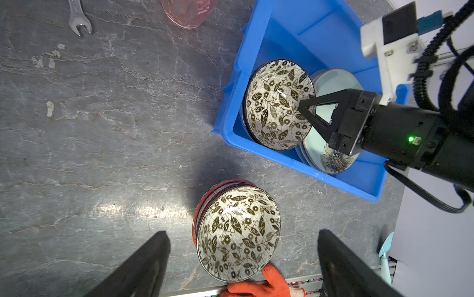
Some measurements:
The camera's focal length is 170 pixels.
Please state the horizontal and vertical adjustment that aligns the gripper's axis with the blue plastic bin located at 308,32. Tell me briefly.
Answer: Move 12.9 cm right and 12.4 cm up.
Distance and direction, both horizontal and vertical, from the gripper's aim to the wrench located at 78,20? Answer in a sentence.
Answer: Lining the jaws up with the wrench located at 78,20 requires a translation of 18.7 cm left and 12.3 cm up.
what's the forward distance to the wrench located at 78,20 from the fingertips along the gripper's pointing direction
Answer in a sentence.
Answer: Depth-wise, along the approach, the wrench located at 78,20 lies in front of the fingers by 17.7 cm.
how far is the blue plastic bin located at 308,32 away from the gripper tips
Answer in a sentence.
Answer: The distance separating the blue plastic bin located at 308,32 from the fingertips is 34.4 cm.
